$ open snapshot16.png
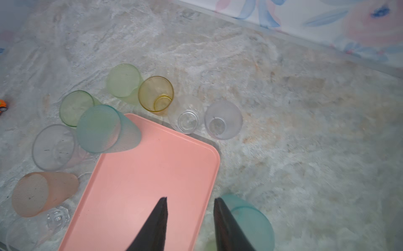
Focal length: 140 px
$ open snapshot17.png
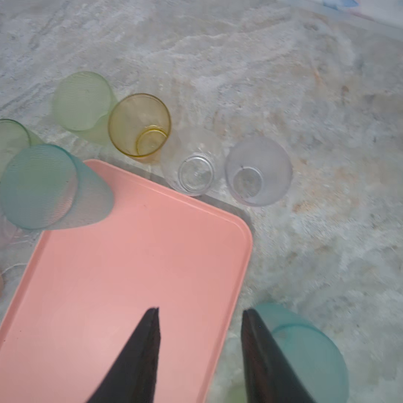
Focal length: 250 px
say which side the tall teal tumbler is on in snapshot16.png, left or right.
Left.
